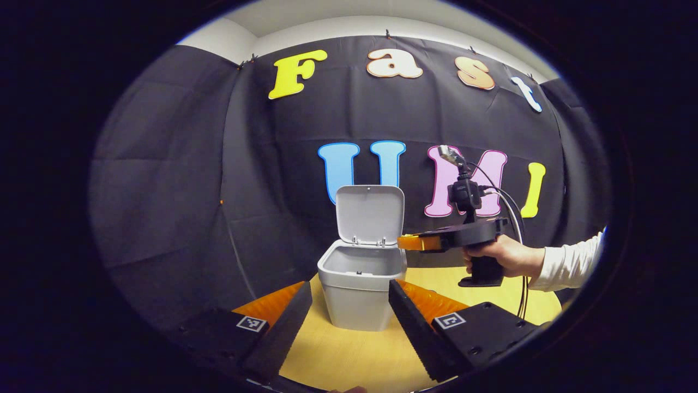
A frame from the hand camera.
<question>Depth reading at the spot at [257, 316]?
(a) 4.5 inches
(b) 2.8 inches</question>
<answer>b</answer>
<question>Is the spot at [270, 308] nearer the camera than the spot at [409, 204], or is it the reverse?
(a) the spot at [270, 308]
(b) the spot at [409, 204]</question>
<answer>a</answer>
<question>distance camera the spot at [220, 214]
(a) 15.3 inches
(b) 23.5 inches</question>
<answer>b</answer>
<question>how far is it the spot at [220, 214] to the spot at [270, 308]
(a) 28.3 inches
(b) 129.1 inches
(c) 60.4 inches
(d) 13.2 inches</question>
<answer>a</answer>
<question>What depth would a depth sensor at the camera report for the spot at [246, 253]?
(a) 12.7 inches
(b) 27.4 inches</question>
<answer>b</answer>
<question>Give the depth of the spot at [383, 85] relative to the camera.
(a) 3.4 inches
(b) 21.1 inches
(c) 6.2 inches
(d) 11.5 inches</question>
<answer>b</answer>
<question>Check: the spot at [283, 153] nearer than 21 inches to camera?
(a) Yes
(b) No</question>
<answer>b</answer>
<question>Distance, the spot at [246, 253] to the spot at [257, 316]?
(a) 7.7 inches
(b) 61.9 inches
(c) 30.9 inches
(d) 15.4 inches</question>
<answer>c</answer>
